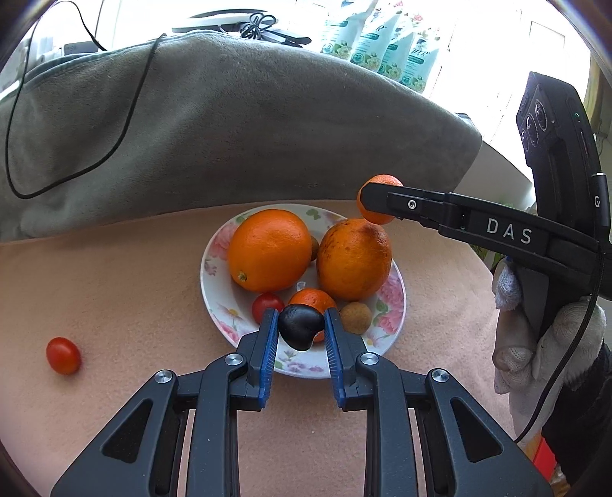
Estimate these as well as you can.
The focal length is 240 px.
Depth of the spot at (205, 281) from the viewer? Answer in m. Number only. Answer: 0.163
What's the distance from my viewpoint to the spot at (310, 106)? Answer in m. Number only. Answer: 0.188
From the camera, how far is the spot at (179, 409)? Answer in m. Number only. Answer: 0.058
Is the spot at (331, 436) set back farther from the camera than the spot at (468, 318)? Reply YES or NO. Answer: NO
how far is the spot at (310, 106) from the spot at (205, 281) in real life
Answer in m. Number only. Answer: 0.178
From the camera, how far is the spot at (205, 162)? Answer in m. Number only. Answer: 0.187
